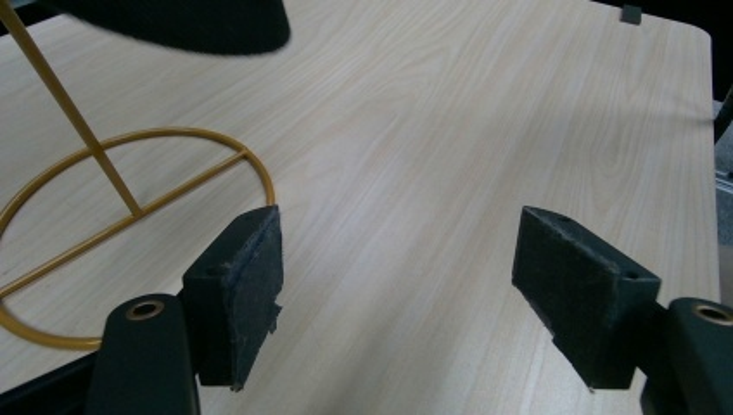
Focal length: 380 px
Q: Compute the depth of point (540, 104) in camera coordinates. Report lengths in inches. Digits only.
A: 12.7
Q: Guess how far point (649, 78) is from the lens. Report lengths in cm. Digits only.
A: 35.8
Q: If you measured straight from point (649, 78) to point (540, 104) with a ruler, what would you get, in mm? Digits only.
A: 132
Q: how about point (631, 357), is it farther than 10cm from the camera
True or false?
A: False
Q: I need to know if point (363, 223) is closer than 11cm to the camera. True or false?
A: False
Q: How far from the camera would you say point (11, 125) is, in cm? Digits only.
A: 27.5
